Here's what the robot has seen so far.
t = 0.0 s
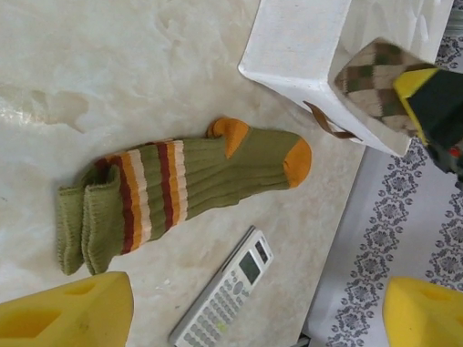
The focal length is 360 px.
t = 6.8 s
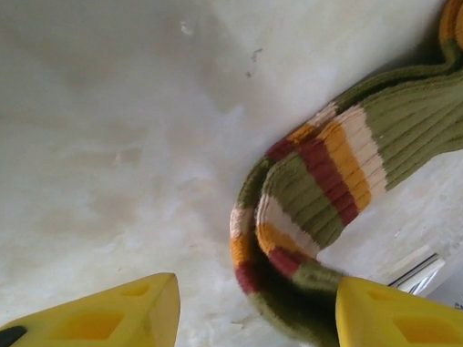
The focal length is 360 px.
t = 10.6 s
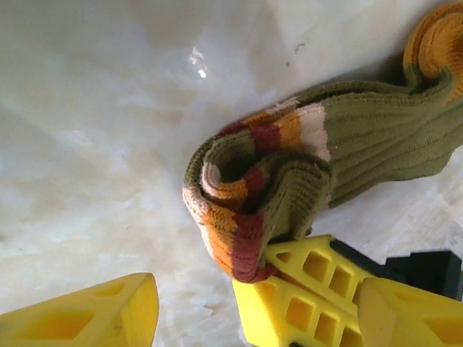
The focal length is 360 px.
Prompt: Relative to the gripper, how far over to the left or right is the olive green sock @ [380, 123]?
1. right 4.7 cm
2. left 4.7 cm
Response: 1.

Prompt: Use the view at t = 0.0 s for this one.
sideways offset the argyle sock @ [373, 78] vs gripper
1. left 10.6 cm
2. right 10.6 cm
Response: 2.

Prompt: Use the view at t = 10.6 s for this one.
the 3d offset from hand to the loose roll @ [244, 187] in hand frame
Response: Left 0.4 cm, up 1.8 cm, forward 2.4 cm.

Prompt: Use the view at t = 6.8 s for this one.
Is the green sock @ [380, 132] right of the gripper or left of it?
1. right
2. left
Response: 1.

